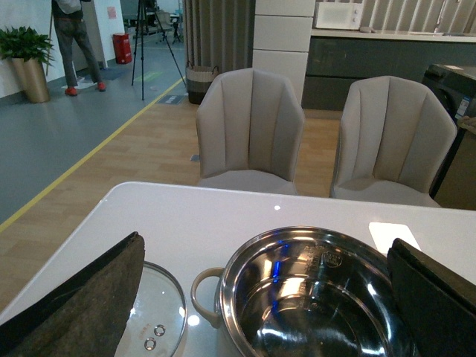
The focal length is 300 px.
From the wrist camera, does the pot @ <320, 297> show up left or right of the gripper? Use a full sentence.

The pot @ <320, 297> lies to the gripper's right.

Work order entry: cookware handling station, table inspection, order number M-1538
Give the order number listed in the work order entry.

The order number is M-1538.

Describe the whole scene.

A shiny metal pot and a clear lid with a metal rim sit on a white table, with two dark gripper fingers at the lower edges of the view. Two light-coloured padded chairs stand on the far side of the table. Behind them are a wooden floor, cabinets, a tripod, a potted plant and part of a standing figure.

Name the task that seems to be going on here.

Handling cookware on a table

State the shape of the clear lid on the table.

Round

